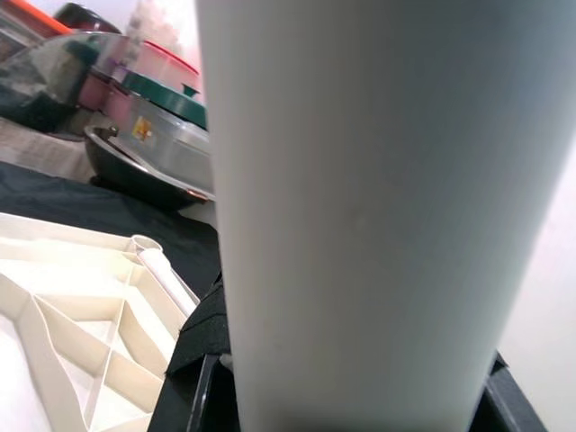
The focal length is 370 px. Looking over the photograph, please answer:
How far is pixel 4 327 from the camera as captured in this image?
0.34 metres

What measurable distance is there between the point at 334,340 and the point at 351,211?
2.1cm

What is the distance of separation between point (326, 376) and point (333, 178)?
3.2 centimetres

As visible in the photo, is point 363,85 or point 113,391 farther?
point 113,391

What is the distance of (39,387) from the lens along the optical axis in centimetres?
30.5

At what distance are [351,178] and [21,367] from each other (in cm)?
38.3

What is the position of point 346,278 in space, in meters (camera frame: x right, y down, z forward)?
(0.008, 0.009, 0.052)

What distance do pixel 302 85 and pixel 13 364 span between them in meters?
0.39

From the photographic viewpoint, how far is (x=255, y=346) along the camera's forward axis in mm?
61

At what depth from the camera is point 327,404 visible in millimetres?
61

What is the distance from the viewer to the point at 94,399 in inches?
12.26

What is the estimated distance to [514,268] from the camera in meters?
0.06

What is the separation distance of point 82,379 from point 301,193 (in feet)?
1.23

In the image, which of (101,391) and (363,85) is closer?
(363,85)

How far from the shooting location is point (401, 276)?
0.05 m

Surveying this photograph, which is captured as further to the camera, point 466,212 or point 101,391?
point 101,391

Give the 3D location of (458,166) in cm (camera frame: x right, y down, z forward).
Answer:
(2.1, -0.6, 4.6)

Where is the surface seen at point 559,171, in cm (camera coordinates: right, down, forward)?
(3.8, -0.6, 5.1)

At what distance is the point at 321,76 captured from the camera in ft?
0.15

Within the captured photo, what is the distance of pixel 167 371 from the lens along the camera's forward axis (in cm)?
7.0
